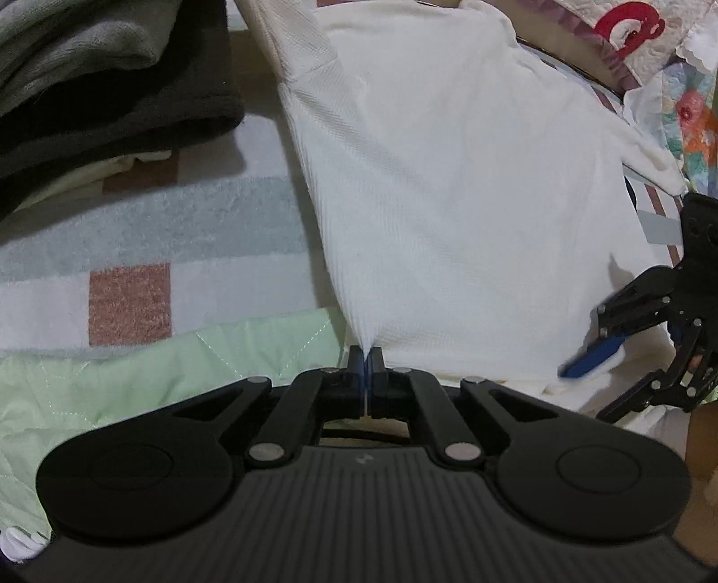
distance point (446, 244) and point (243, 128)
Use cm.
19.6
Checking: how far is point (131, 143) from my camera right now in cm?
17.9
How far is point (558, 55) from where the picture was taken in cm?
53.1
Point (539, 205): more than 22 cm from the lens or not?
yep
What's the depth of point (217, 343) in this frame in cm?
17.8
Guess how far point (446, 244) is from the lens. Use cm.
25.1
